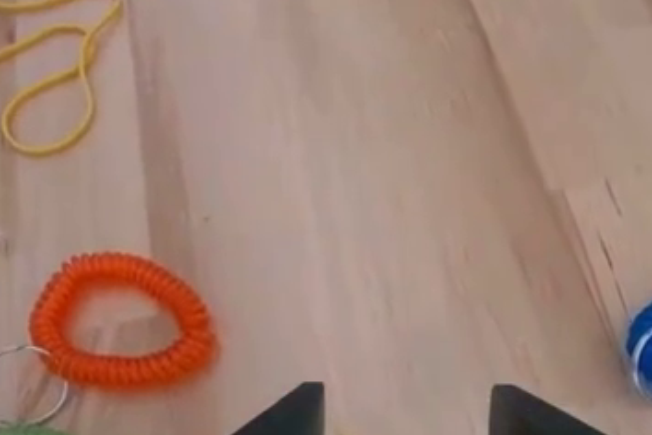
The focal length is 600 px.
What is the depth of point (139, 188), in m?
0.21
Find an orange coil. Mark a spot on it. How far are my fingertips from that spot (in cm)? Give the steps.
Where the fingertips would meet: at (418, 406), depth ≈ 10.9 cm
Orange coil: at (111, 270), depth ≈ 19.1 cm
Forward = object depth − fingertip depth = 19.1 − 10.9 = 8.2 cm
Right of the fingertips ≈ -9.1 cm
Down from the fingertips ≈ -3.0 cm
Distance = √(forward² + right² + down²) = √(8.2² + (-9.1)² + (-3.0)²) = 12.6 cm
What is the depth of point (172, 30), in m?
0.24
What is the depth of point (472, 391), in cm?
18.1
